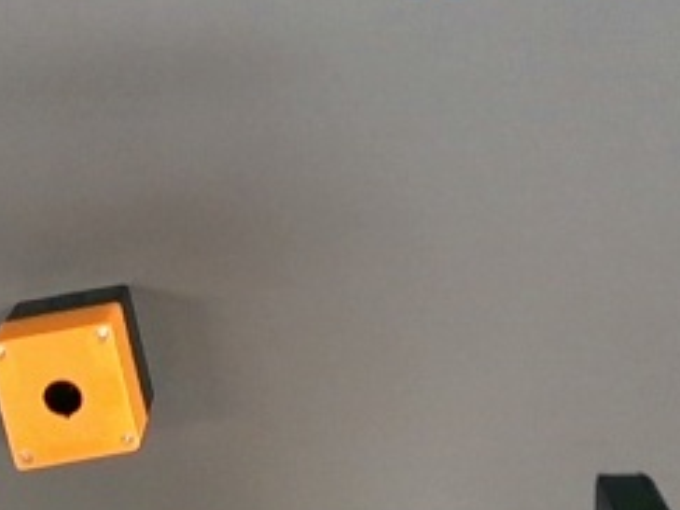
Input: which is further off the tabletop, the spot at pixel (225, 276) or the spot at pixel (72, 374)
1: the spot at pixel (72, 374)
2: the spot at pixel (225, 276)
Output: 1
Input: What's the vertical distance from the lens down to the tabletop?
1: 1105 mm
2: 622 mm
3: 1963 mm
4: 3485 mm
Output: 2
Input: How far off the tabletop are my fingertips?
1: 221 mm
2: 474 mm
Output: 2
